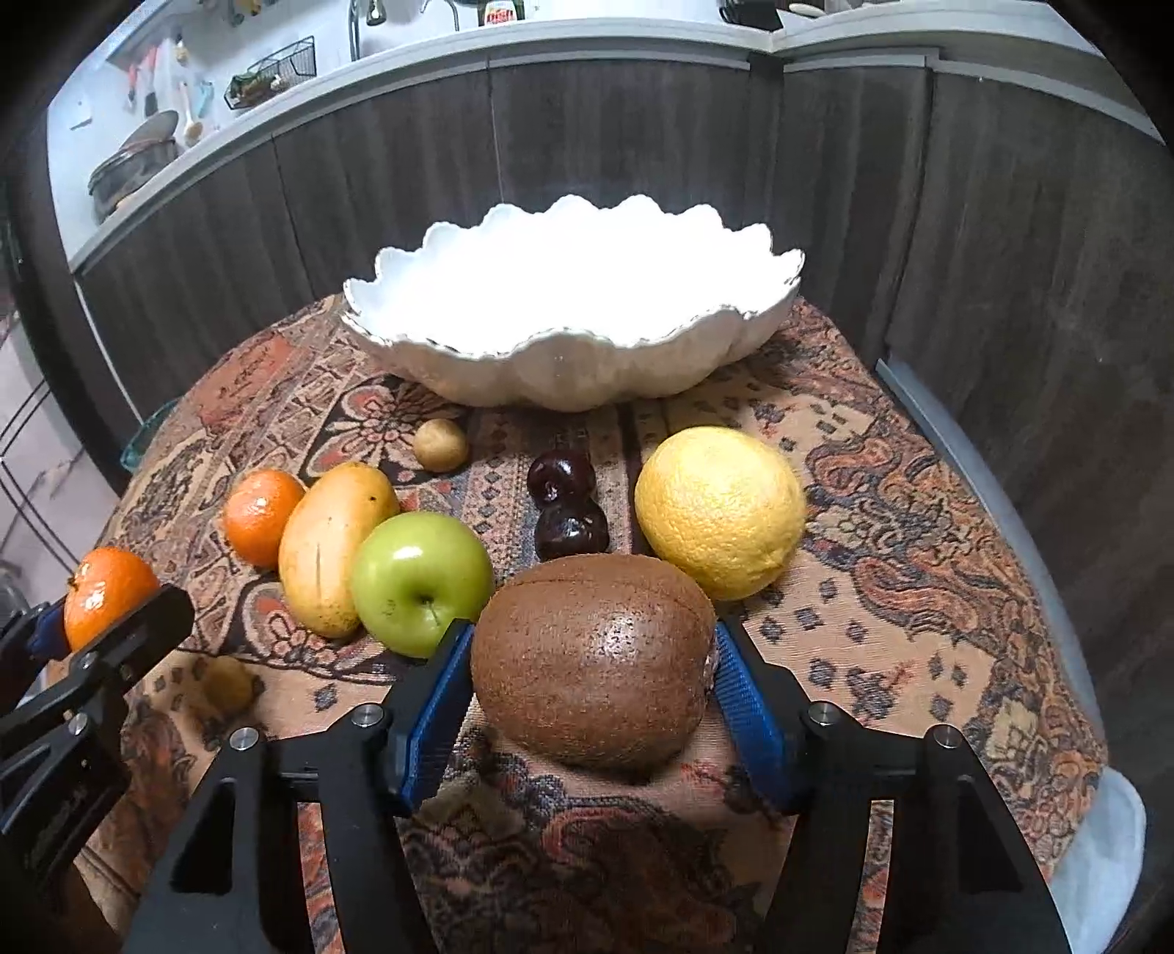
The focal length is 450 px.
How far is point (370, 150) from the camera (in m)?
0.50
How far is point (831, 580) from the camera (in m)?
0.16
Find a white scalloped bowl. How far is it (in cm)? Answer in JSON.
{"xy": [572, 306], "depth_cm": 31.4}
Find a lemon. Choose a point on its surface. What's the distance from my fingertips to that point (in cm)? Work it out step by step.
Where the fingertips would meet: pixel (597, 630), depth ~ 12.9 cm
Lemon: pixel (719, 498), depth ~ 12.6 cm
Forward = object depth - fingertip depth = 12.6 - 12.9 = -0.3 cm
Right of the fingertips ~ 3.5 cm
Down from the fingertips ~ -3.8 cm
Total distance = sqrt(forward**2 + right**2 + down**2) = sqrt((-0.3)**2 + 3.5**2 + (-3.8)**2) = 5.2 cm
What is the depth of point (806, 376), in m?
0.25
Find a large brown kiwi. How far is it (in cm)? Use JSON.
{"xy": [593, 654], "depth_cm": 8.9}
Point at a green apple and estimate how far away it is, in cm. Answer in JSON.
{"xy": [422, 571], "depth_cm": 12.4}
